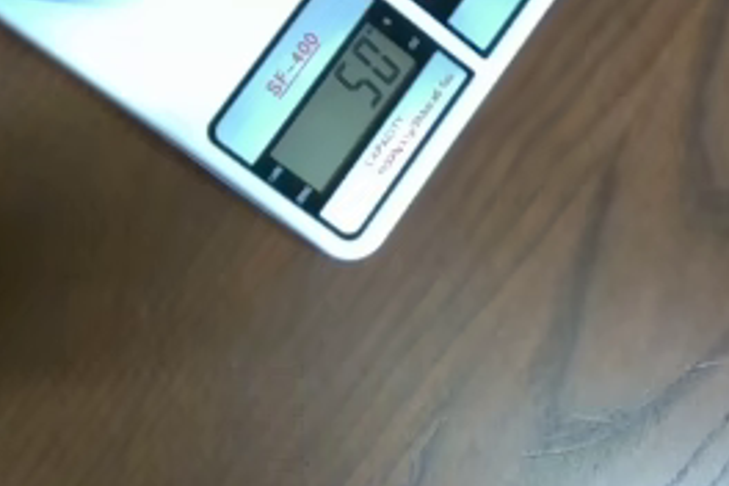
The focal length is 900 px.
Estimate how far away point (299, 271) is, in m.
0.289
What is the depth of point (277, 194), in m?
0.270
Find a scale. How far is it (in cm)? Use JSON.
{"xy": [302, 20], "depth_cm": 27.1}
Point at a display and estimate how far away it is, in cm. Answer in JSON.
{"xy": [368, 75], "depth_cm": 27.7}
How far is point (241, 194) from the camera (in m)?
0.270
